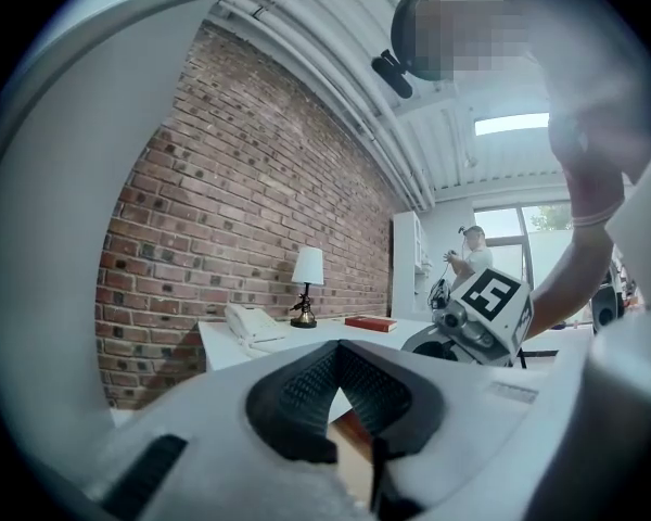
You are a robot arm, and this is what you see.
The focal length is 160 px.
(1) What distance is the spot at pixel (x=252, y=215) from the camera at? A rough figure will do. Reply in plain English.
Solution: Approximately 734 mm.
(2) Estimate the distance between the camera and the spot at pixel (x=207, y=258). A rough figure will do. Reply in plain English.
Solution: Roughly 583 mm from the viewpoint.
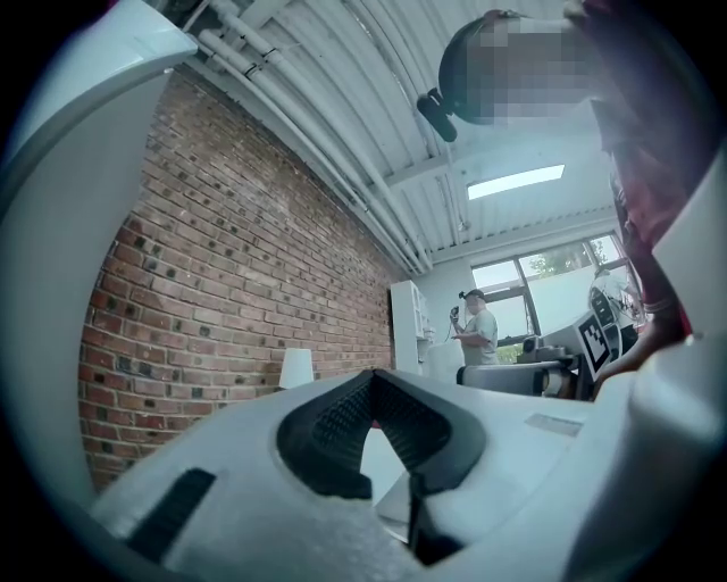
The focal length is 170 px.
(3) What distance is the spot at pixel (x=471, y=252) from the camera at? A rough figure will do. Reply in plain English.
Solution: Approximately 2682 mm.
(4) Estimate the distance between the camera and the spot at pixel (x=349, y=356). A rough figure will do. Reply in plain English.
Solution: Roughly 1223 mm from the viewpoint.
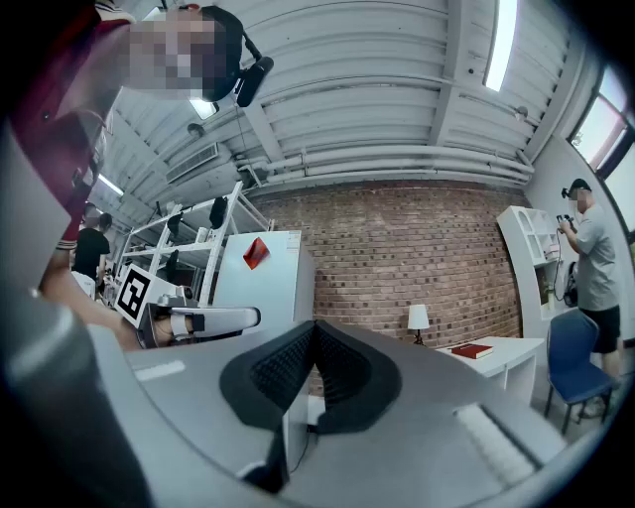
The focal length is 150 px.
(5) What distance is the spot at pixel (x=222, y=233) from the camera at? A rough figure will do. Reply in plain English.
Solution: Approximately 964 mm.
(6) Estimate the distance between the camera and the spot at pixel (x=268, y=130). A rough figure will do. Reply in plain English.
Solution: Roughly 1443 mm from the viewpoint.
